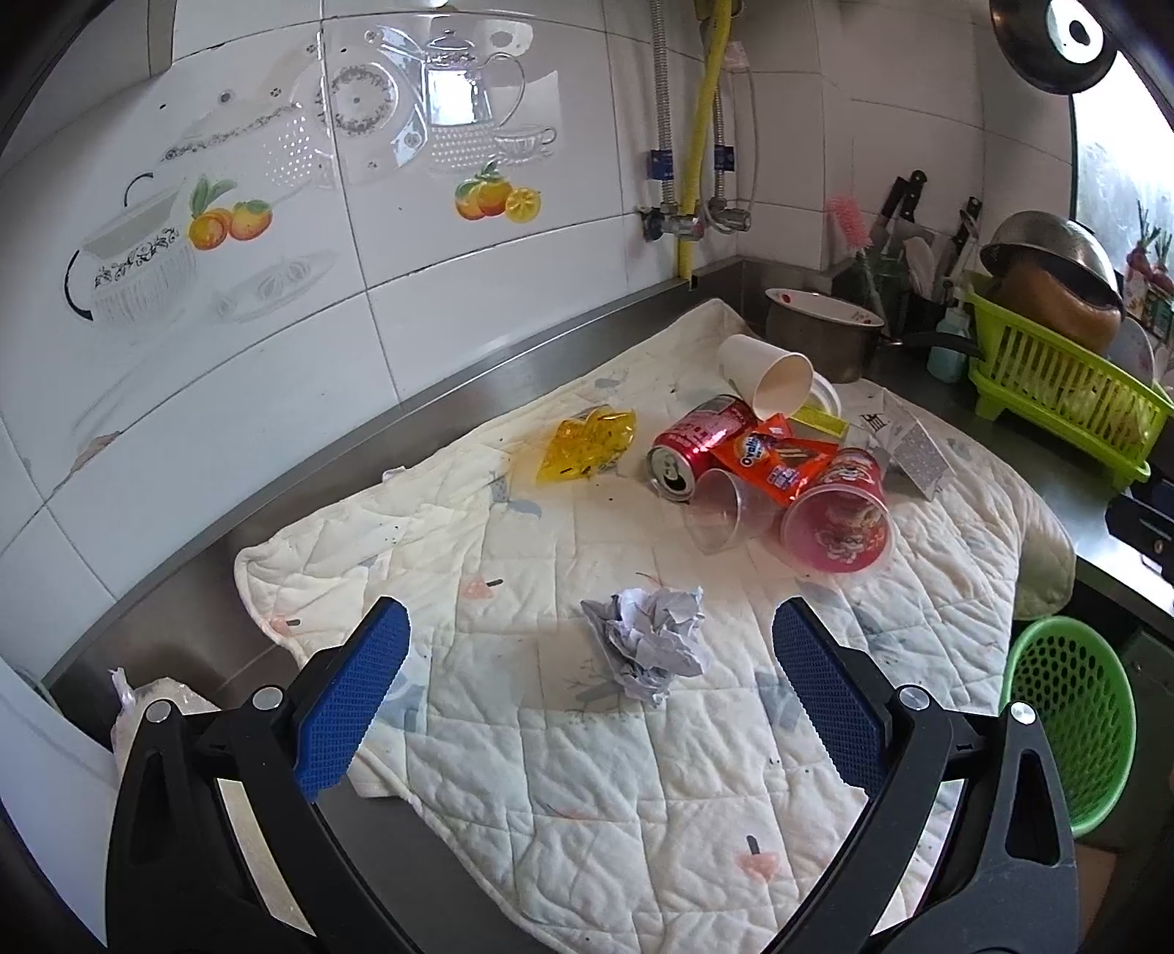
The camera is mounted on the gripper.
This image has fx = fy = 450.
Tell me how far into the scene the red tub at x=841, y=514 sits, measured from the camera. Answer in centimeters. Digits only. 37.2
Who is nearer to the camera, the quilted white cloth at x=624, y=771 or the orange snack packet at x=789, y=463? quilted white cloth
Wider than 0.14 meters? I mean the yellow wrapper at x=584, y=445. no
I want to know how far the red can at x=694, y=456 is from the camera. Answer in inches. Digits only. 14.5
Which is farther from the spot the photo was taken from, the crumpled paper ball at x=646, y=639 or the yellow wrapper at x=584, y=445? yellow wrapper
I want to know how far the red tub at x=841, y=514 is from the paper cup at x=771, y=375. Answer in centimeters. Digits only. 14.5
